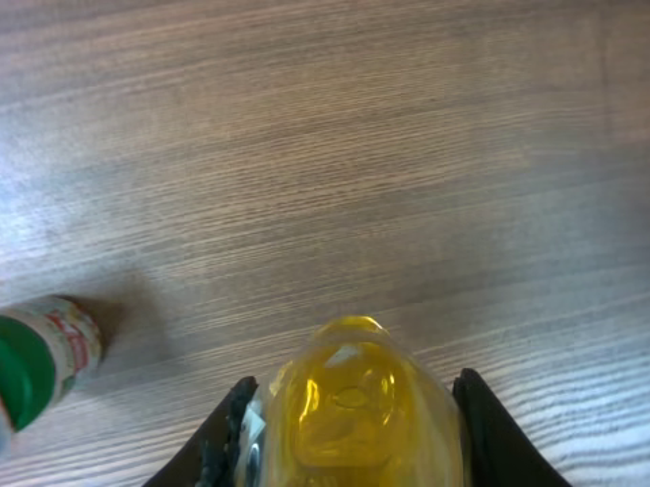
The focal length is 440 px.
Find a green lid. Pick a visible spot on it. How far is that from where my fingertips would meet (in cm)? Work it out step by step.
Where the fingertips would meet: at (354, 400), depth ~ 9.5 cm
Green lid: at (19, 357), depth ~ 21.4 cm
Forward = object depth - fingertip depth = 21.4 - 9.5 = 11.9 cm
Right of the fingertips ~ -16.6 cm
Down from the fingertips ~ 2.2 cm
Straight-line distance = sqrt(forward**2 + right**2 + down**2) = sqrt(11.9**2 + (-16.6)**2 + 2.2**2) = 20.5 cm
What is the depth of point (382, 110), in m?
0.31
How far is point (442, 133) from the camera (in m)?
0.32
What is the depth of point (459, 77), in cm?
31.9
